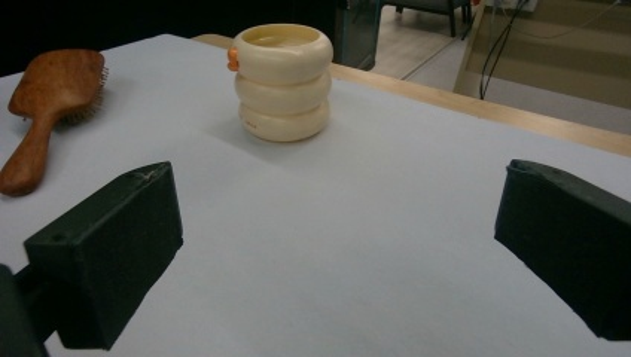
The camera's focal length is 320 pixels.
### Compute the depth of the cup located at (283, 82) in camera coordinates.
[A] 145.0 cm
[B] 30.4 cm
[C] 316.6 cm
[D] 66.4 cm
[B] 30.4 cm

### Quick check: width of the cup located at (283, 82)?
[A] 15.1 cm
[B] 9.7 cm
[B] 9.7 cm

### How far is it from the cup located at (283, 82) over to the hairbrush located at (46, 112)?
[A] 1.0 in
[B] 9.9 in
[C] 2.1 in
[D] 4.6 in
[B] 9.9 in

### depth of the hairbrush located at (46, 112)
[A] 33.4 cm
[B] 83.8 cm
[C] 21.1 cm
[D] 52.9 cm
[A] 33.4 cm

